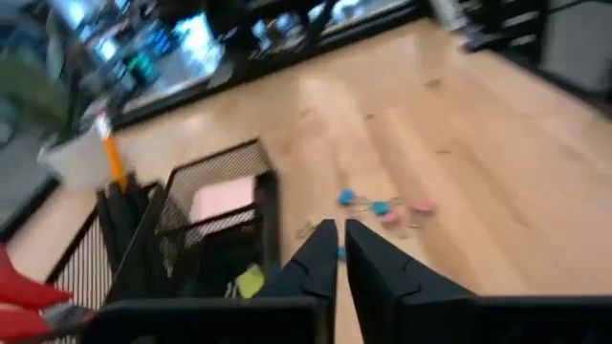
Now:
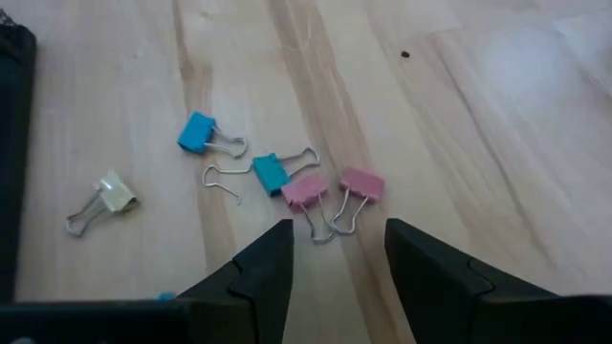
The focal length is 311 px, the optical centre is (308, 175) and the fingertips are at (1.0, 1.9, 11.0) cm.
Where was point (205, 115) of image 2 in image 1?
[347, 190]
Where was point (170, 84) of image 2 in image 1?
[332, 181]
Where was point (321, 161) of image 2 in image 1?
[402, 201]
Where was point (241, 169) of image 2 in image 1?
[365, 208]
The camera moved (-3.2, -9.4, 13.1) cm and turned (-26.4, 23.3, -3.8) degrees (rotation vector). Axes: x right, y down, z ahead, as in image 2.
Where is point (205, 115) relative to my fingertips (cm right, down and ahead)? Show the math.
In image 1: (347, 190)
Lens distortion: small
Without the rotation = (347, 190) rotated by (26.4, -23.3, 3.8) degrees = (217, 33)
Disparity in y = 33 − 115 = -82 px
Pixels from centre = 33 − 175 = -142 px
Depth = (focal length × move down − pixels from centre × move ahead) / disparity = (311 × (-9.4) − (-142) × 13.1) / (-82) = (-2923.4 − (-1860.2)) / (-82) = -1063.2 / (-82) = 13.0 cm
Right of the camera = (x − centre x) × depth / focal length = (205 − 308) × 13.0 / 311 = -4.3 cm
Down from the camera = (y − centre y) × depth / focal length = (115 − 175) × 13.0 / 311 = -2.5 cm
From the fingertips = (right, down, depth) − fingertips = (-4.3, -2.5, 13.0) − (1.0, 1.9, 11.0) = (-5.3, -4.4, 2.0) cm
Would the fingertips close on that exact spot? no
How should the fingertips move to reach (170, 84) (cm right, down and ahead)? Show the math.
In image 1: (332, 181)
Lens distortion: small
Without the rotation = (332, 181) rotated by (26.4, -23.3, 3.8) degrees = (199, 19)
Disparity in y = 19 − 84 = -65 px
Pixels from centre = 19 − 175 = -156 px
Depth = (focal length × move down − pixels from centre × move ahead) / disparity = (311 × (-9.4) − (-156) × 13.1) / (-65) = (-2923.4 − (-2043.6)) / (-65) = -879.8 / (-65) = 13.5 cm
Right of the camera = (x − centre x) × depth / focal length = (170 − 308) × 13.5 / 311 = -6.0 cm
Down from the camera = (y − centre y) × depth / focal length = (84 − 175) × 13.5 / 311 = -4.0 cm
From the fingertips = (right, down, depth) − fingertips = (-6.0, -4.0, 13.5) − (1.0, 1.9, 11.0) = (-7.0, -5.9, 2.5) cm
Would the fingertips close on that exact spot? no
